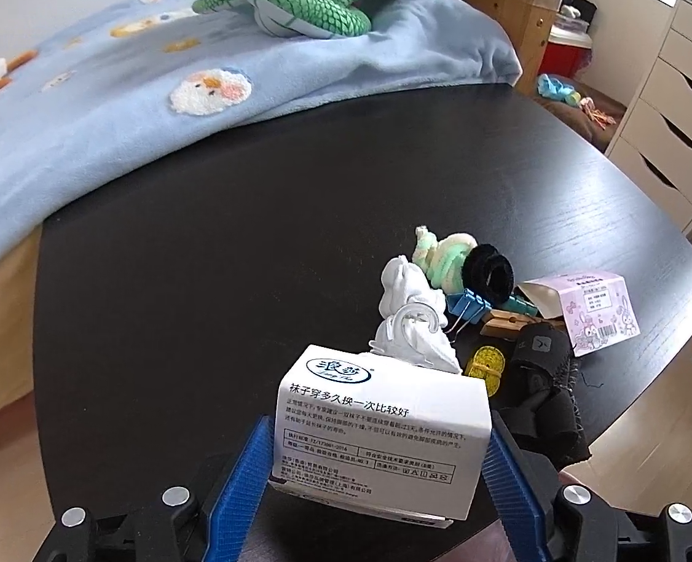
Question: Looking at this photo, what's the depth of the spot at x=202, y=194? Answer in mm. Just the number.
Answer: 292

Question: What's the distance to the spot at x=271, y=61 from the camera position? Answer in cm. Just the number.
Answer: 35.0

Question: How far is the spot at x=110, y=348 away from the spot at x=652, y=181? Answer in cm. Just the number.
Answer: 122.0

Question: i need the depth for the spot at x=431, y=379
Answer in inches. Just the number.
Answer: 4.6

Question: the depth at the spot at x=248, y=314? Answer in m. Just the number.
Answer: 0.224

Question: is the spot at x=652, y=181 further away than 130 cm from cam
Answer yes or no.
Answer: no

